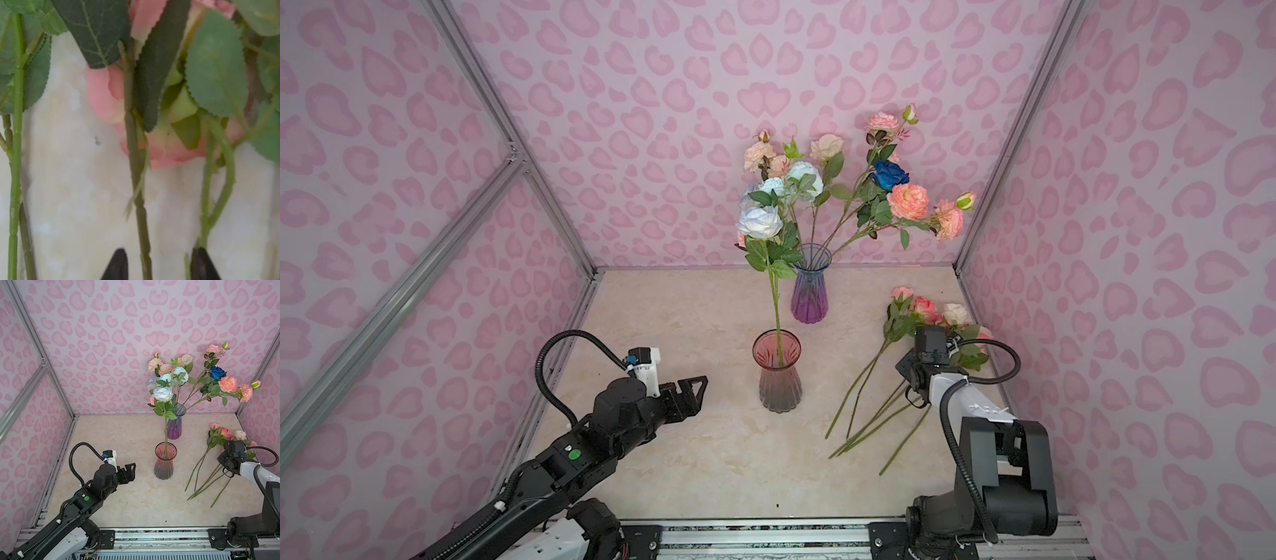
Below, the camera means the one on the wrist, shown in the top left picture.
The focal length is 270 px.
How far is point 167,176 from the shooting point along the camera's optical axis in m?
0.148

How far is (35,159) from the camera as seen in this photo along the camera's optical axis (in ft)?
0.582

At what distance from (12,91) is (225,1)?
13.2 centimetres

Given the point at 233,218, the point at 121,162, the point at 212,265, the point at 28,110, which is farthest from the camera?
the point at 28,110

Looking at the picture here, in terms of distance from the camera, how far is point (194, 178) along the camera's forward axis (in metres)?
0.142

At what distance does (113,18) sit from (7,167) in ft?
0.419

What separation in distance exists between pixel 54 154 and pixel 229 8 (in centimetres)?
12.8

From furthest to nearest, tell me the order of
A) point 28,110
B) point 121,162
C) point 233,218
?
1. point 28,110
2. point 121,162
3. point 233,218

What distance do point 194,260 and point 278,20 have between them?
0.275 ft

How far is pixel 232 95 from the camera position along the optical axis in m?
0.100

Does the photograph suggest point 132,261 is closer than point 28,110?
Yes

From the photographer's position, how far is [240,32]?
0.314ft

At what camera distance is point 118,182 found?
0.517 ft

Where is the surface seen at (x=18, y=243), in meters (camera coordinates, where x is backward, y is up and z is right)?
(-0.181, -0.059, -0.075)

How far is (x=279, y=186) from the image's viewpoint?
0.128 meters

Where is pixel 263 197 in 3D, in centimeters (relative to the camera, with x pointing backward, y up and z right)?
(-13.1, -2.6, 6.0)

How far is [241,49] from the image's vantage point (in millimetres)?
96

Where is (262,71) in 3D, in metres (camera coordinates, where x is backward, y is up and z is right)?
(-0.102, 0.026, 0.049)

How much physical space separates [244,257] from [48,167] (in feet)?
0.396

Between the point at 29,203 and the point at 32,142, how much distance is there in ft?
0.117

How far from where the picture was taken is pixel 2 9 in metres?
0.159

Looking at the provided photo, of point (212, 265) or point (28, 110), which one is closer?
point (212, 265)

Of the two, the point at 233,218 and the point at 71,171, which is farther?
the point at 71,171
